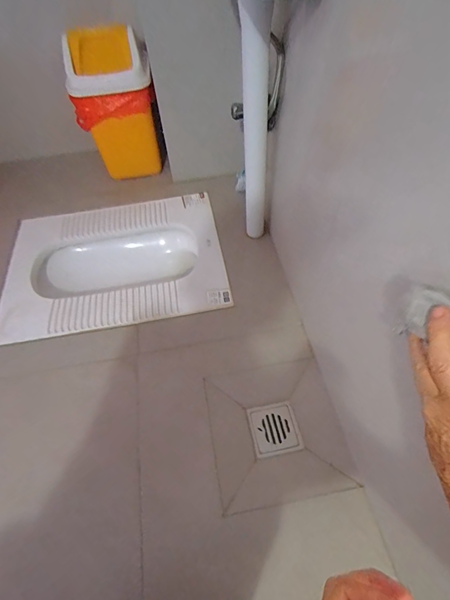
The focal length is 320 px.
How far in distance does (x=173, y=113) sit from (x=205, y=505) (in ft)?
3.330

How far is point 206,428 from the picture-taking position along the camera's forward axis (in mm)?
647

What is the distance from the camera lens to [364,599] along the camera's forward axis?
7.29 inches

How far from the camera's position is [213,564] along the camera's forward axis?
0.529 metres

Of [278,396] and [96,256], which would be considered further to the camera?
[96,256]

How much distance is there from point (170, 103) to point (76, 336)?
0.715 metres

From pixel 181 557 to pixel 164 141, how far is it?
1.061 m

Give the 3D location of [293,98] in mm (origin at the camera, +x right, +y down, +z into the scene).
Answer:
(137, -406, 644)

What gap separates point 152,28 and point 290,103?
1.419 feet

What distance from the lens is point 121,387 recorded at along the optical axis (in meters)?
0.689

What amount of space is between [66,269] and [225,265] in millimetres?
475

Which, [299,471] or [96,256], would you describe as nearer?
[299,471]

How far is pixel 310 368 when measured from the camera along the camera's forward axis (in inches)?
27.63

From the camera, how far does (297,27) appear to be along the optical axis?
22.03 inches

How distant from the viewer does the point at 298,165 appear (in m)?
0.739

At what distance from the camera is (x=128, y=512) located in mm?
576

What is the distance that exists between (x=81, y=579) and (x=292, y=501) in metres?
0.369

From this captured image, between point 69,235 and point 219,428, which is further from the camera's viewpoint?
point 69,235

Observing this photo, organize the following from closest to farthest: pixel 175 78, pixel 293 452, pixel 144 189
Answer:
pixel 293 452 → pixel 175 78 → pixel 144 189

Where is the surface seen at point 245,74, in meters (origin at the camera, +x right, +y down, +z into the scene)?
(0.040, -0.433, 0.614)

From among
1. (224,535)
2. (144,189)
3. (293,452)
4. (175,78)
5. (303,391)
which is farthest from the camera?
(144,189)

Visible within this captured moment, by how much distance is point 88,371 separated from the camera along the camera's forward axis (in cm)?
71.3

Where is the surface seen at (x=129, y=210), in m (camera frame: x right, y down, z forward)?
(-0.314, -0.292, 1.048)
